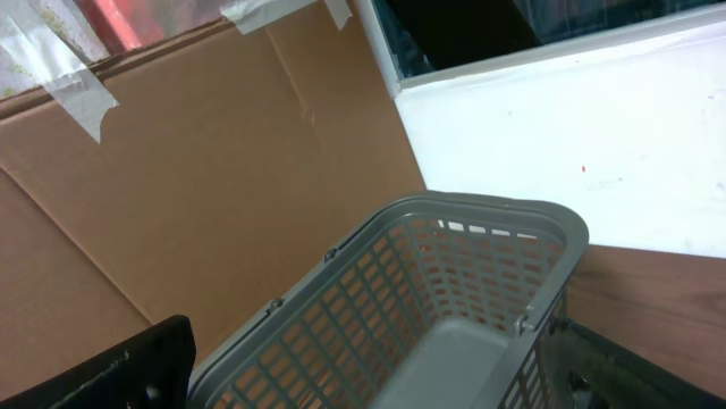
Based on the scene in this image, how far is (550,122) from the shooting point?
0.63 meters

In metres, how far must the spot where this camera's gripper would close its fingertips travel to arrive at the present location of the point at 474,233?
0.43

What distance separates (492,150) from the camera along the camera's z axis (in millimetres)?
726

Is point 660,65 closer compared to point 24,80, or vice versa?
point 24,80

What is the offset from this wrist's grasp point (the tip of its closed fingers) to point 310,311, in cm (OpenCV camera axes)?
(-7.3, 10.7, 39.3)

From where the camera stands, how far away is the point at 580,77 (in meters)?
0.56

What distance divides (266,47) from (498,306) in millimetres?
535

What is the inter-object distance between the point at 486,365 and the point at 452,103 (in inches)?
18.56

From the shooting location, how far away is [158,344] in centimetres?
8.0

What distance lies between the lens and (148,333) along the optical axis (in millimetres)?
79

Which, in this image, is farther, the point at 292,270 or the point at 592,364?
the point at 292,270

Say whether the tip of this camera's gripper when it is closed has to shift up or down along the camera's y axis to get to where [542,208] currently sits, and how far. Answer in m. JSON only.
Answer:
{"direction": "up", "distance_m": 0.030}

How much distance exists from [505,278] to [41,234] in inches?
22.12

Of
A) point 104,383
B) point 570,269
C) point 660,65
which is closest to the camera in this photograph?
point 104,383

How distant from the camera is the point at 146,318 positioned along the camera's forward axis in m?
0.48

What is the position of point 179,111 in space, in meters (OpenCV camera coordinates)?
(-0.251, -0.126, 0.494)

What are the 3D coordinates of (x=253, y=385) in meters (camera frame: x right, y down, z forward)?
(-0.135, 0.216, 0.439)

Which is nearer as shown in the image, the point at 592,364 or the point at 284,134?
the point at 592,364

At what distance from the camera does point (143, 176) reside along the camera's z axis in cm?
46.7

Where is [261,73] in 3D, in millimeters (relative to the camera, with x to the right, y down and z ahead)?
(-163, -206, 575)

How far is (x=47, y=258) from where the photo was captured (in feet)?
1.33

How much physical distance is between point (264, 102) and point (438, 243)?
0.35 m

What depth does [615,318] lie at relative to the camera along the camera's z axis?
0.57m

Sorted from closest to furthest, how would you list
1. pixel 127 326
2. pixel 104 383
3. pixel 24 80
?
1. pixel 104 383
2. pixel 24 80
3. pixel 127 326

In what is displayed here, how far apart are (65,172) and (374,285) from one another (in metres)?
0.41

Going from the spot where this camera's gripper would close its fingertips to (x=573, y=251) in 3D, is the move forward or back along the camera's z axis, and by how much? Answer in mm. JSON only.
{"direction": "forward", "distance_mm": 250}

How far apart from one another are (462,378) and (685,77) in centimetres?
52.1
